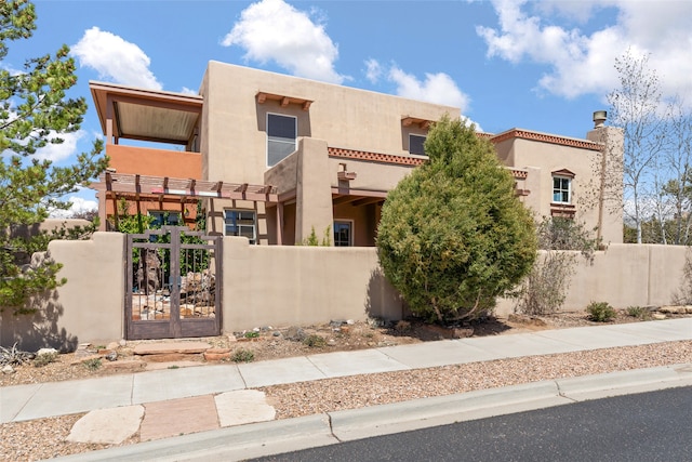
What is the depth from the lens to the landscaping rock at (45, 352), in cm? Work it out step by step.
Edges: (36, 352), (58, 351)
True span across the view ≈ 34.2 cm
Span in the image = √((58 − 36)² + (352 − 351)²) = 22 px
Focal length ≈ 480 px
Depth = focal length × true span ÷ span in the image = 480 × 34.2 ÷ 22 = 746.2 cm
